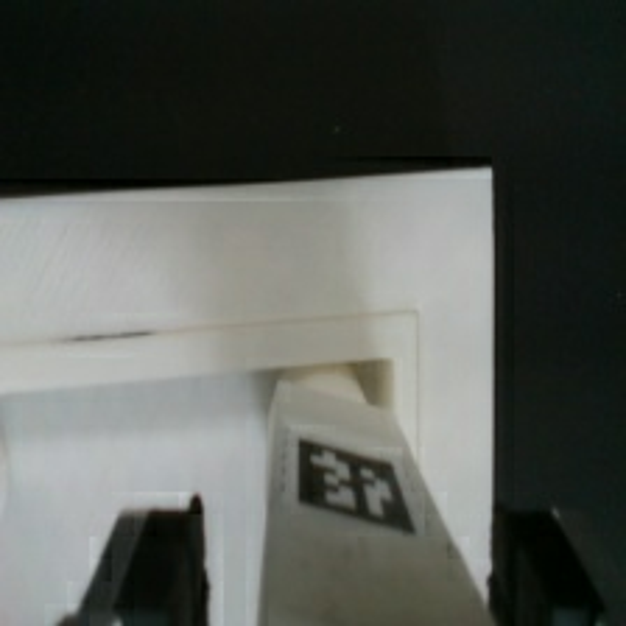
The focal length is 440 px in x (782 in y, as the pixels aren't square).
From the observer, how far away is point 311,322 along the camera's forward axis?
0.386 feet

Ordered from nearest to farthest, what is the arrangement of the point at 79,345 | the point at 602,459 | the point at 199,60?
the point at 79,345 < the point at 199,60 < the point at 602,459

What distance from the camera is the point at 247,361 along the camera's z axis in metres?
0.117

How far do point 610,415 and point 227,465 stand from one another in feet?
0.442

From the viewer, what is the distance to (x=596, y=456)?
0.158 meters

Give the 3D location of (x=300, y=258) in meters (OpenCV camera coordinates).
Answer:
(-0.004, -0.007, 0.116)

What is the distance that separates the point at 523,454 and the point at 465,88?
75 millimetres

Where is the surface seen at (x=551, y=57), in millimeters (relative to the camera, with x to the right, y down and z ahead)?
(77, -46, 145)

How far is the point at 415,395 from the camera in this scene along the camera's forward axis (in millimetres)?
122

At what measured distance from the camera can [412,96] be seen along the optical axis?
0.143m

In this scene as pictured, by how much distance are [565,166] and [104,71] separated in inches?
5.87

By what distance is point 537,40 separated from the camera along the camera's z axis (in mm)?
144

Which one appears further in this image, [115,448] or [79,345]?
[115,448]

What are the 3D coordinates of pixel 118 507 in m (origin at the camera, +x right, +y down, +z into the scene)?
(-0.065, 0.037, 0.145)

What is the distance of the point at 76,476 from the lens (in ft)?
0.467

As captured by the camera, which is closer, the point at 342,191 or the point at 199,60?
the point at 342,191

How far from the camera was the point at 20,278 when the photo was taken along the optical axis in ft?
0.364

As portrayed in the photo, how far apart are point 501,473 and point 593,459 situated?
3.4 centimetres

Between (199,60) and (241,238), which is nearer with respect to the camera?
(241,238)

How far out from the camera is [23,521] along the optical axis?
14.2 cm

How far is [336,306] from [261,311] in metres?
0.020

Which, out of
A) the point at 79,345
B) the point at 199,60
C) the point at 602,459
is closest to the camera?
the point at 79,345

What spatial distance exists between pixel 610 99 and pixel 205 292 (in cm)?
13.6
